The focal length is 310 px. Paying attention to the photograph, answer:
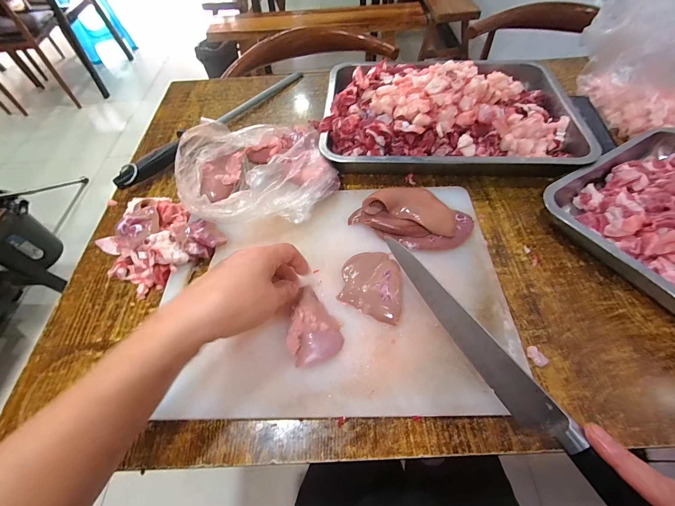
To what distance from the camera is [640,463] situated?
0.20 m

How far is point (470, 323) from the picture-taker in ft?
0.91

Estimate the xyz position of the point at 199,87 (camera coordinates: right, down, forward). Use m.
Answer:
(-0.292, -0.349, 0.652)

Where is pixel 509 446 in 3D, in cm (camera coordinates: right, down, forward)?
(15.4, 17.3, 28.0)

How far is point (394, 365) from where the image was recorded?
0.31m

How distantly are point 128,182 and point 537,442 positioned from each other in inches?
22.99

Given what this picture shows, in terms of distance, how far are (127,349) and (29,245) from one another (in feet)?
4.91

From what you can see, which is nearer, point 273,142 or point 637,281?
point 637,281

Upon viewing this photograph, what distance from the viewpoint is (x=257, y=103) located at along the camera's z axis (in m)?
0.61

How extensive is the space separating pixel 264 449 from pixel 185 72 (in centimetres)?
255.9

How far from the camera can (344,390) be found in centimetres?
29.8

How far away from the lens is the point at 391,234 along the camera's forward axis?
0.40 m

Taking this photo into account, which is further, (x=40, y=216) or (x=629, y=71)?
(x=40, y=216)

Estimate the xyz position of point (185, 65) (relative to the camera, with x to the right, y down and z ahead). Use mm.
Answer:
(-1067, -1314, 2162)

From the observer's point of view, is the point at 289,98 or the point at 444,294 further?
the point at 289,98

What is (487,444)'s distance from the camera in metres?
0.28

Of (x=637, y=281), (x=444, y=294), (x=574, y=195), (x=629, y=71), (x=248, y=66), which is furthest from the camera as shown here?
(x=248, y=66)

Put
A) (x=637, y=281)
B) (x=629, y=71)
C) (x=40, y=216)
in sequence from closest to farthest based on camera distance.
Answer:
(x=637, y=281) → (x=629, y=71) → (x=40, y=216)

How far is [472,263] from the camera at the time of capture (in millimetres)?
373

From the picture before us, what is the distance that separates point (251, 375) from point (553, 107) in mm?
621

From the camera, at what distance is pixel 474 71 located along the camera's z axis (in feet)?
1.56

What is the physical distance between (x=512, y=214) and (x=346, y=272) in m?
0.25

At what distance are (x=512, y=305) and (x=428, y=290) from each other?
12.0 cm
